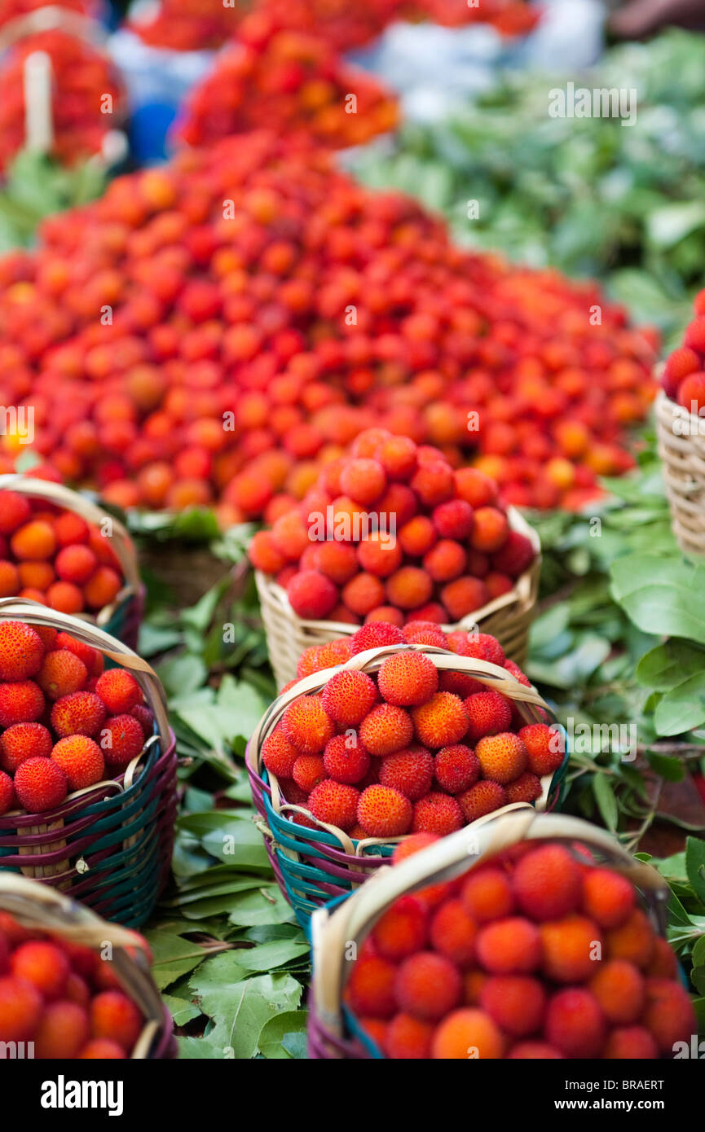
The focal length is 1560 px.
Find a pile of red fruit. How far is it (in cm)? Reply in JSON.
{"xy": [519, 967], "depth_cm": 48.0}
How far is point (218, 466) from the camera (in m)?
1.015
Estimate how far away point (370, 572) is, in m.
0.726
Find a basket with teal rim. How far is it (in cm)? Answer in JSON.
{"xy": [431, 870], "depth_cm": 48.2}
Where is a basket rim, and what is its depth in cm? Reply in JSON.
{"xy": [467, 621], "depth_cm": 70.7}
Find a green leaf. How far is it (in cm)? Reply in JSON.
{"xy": [241, 1003], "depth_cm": 62.9}
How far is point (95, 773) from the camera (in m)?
0.608
